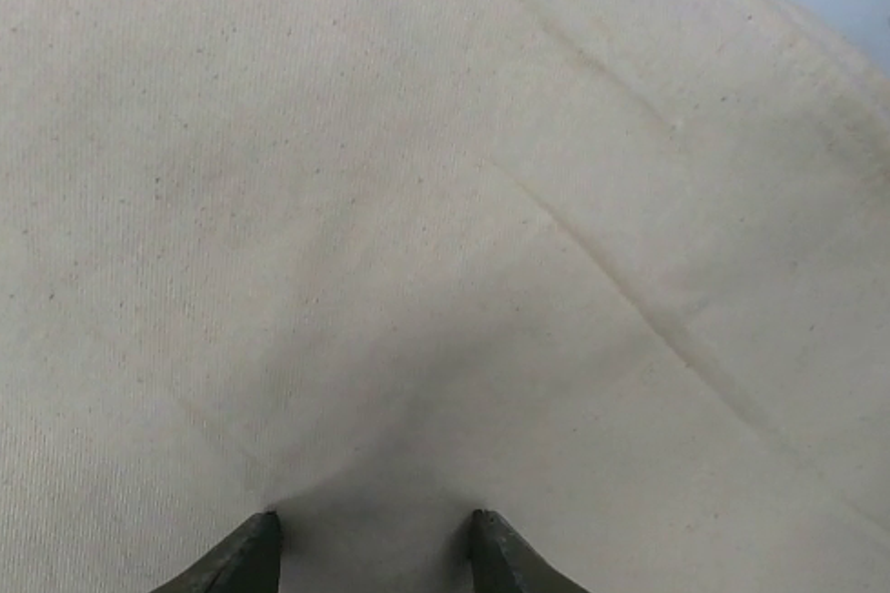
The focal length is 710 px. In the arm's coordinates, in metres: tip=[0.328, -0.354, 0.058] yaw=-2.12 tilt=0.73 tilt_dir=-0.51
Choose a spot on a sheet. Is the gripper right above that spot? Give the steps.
Sheet: pixel (372, 217)
Where the gripper would land: (381, 512)
Gap right in the image ≈ -0.001 m
Gap up in the image ≈ 0.064 m
Image right, in the arm's axes = (cos(yaw), sin(yaw)) = (cos(-2.12), sin(-2.12)) = (-0.522, -0.853)
Image up, in the arm's axes = (-sin(yaw), cos(yaw)) = (0.853, -0.522)
Move = gap right × image right + gap up × image up = -0.001 × (-0.522, -0.853) + 0.064 × (0.853, -0.522) = (0.055, -0.033) m
Goal = tip + move = (0.328, -0.354) + (0.055, -0.033) = (0.383, -0.387) m
Length of the move = √(0.055² + (-0.033)²) = 0.064 m
Lined up (within 0.02 m)? 0.064 ≥ 0.02, so no
